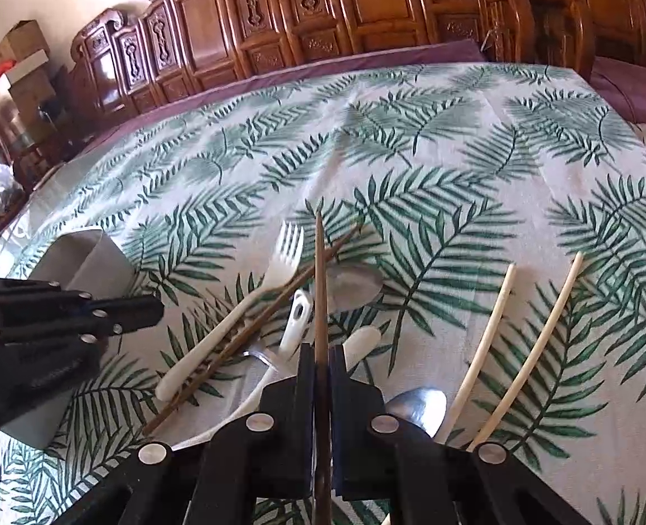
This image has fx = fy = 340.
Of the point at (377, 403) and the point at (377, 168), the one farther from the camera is the point at (377, 168).
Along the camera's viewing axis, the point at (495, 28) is 0.646 metres out.
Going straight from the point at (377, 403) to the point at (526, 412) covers 0.099 metres.
